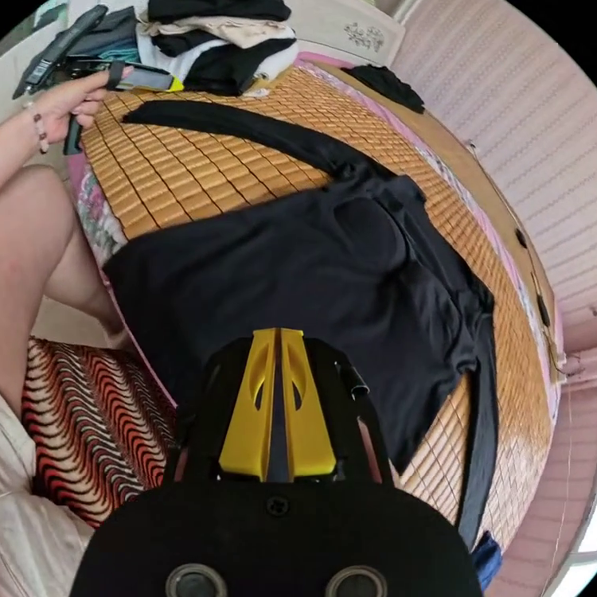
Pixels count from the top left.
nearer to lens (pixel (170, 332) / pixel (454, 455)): pixel (170, 332)
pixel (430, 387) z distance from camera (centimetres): 27.0
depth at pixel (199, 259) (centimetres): 20.3
